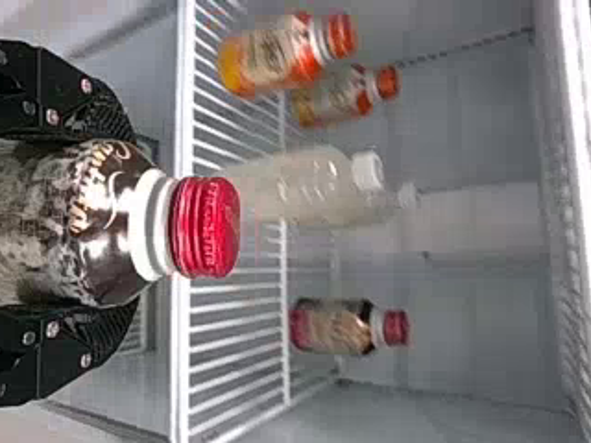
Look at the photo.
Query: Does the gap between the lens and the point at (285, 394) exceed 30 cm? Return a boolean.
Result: True
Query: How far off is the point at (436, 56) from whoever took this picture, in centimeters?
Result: 58.1 cm.
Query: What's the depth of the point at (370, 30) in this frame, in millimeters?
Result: 518 mm.
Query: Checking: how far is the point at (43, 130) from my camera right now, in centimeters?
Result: 12.3 cm.
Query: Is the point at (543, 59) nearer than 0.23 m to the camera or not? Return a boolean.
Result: False
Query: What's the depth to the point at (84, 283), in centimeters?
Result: 13.1 cm.
